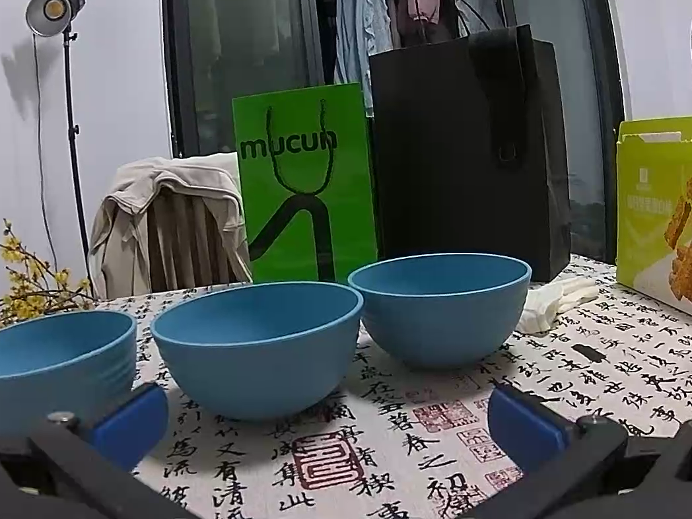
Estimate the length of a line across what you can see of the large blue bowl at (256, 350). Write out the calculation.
Physical size ≈ 12.3 cm
Opposite edges: (164, 360), (355, 343)
Apparent size = √((355 - 164)² + (360 - 343)²) = 192 px
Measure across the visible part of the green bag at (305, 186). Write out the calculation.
Physical size ≈ 17.4 cm
Opposite edges: (241, 193), (370, 180)
Apparent size = √((370 - 241)² + (193 - 180)²) = 130 px
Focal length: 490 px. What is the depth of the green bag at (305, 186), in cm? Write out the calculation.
Distance = focal length · physical size / apparent size = 490 · 17.4 / 130 = 65.6 cm
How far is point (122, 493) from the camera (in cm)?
6.2
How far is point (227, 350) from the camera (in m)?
0.27
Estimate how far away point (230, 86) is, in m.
2.08
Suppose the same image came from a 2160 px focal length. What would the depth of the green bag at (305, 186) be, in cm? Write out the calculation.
Distance = focal length · physical size / apparent size = 2160 · 17.4 / 130 = 289.1 cm
